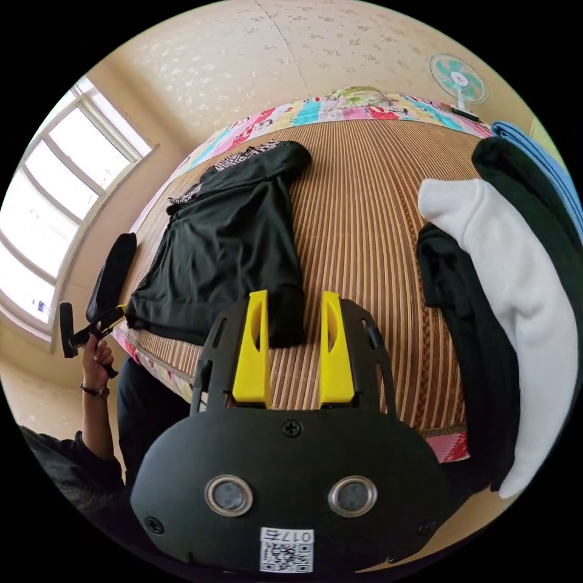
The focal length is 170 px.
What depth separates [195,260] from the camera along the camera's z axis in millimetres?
281

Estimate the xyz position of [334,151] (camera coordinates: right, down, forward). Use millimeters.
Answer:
(109, -359, 318)

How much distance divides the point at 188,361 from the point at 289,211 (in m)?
0.29

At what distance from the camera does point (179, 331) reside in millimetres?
241

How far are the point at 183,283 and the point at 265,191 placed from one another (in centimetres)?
22.9

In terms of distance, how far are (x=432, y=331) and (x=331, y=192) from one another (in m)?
0.27

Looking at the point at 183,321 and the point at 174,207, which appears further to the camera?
the point at 174,207

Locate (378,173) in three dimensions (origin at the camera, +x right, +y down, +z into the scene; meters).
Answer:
(0.167, -0.236, 0.249)

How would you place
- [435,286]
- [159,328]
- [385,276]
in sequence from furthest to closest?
[159,328] → [385,276] → [435,286]

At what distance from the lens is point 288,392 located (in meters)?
0.17

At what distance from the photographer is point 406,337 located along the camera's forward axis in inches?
5.95

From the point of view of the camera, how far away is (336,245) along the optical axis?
222 mm

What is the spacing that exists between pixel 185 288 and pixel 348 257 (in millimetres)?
270

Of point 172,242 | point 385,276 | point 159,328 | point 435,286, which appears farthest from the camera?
point 172,242

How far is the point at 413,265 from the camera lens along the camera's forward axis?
175 millimetres

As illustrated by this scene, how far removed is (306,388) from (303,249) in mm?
179

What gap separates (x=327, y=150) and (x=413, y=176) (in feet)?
0.74

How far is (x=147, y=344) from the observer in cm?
27.0

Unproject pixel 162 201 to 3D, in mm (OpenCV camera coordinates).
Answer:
(-662, -495, 642)

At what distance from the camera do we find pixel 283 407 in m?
0.17

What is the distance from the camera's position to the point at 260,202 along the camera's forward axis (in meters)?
0.28

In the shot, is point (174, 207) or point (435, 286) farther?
point (174, 207)
